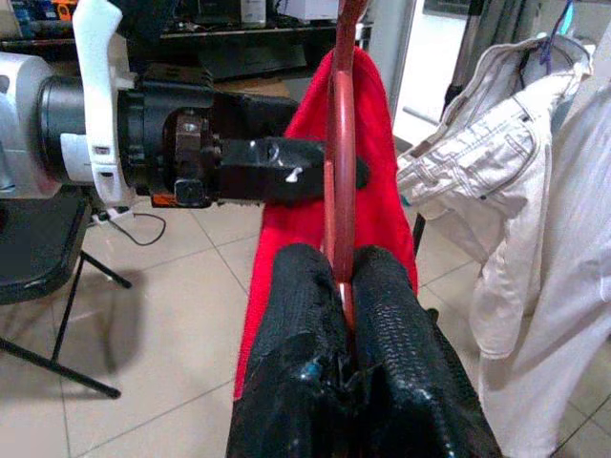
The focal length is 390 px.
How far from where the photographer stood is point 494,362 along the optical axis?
709 millimetres

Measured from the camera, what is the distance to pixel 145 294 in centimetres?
114.6

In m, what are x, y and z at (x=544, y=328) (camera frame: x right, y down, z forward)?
(0.362, 0.158, 0.579)

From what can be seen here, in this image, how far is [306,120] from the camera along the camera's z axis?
0.597ft

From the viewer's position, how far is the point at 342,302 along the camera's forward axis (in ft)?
0.259

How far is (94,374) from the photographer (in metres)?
0.938

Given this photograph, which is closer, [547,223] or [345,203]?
[345,203]

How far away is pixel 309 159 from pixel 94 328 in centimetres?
109.2

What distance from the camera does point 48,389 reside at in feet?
2.998

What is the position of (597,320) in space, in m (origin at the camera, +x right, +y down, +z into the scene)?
(0.373, 0.123, 0.490)

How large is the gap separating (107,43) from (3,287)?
2.451ft

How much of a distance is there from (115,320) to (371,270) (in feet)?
3.763

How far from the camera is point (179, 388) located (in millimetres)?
920

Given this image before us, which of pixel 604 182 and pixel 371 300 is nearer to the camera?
pixel 371 300

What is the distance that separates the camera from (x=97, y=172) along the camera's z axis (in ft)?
0.507

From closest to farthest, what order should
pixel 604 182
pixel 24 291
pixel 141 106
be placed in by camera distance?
pixel 141 106, pixel 604 182, pixel 24 291

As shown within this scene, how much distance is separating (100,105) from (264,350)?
12.6cm

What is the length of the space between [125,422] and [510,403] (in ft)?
2.622

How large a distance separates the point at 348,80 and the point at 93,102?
0.345 ft

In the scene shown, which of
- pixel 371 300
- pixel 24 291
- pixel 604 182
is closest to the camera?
pixel 371 300

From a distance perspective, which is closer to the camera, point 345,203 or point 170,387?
point 345,203

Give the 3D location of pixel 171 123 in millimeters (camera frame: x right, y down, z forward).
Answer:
(-54, -41, 157)

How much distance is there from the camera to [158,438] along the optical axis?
838 millimetres
